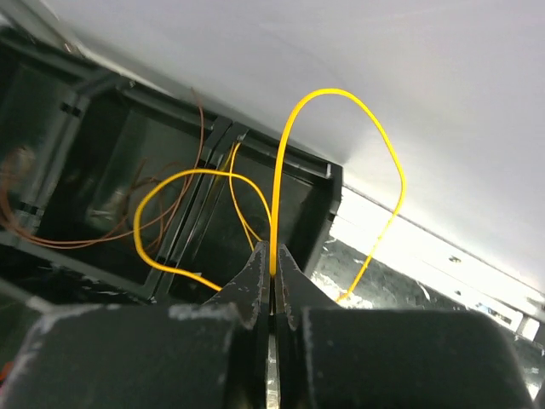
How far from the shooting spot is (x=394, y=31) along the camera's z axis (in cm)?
12.5

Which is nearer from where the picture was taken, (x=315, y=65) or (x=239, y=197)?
(x=315, y=65)

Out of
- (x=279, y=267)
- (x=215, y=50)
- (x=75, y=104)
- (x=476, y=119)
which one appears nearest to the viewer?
(x=279, y=267)

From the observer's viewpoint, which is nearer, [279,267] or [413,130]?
[279,267]

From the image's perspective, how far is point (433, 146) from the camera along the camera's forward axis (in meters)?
0.199

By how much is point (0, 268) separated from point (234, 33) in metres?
0.280

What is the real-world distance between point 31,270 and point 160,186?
14.0 cm

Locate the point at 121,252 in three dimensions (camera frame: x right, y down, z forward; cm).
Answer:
(-16.1, 4.6, 34.6)

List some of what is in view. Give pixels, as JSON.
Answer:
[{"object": "yellow cable", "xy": [333, 91]}]

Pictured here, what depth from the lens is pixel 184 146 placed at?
1.175 feet

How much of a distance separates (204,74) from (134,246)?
0.629ft

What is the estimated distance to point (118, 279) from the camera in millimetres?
279

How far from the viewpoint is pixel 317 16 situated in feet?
0.457

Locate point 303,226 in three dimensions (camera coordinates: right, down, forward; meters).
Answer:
(0.029, 0.019, 0.355)

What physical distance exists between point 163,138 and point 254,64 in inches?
7.10

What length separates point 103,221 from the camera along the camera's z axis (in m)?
0.352

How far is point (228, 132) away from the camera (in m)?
0.317

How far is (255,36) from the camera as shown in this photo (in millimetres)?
179
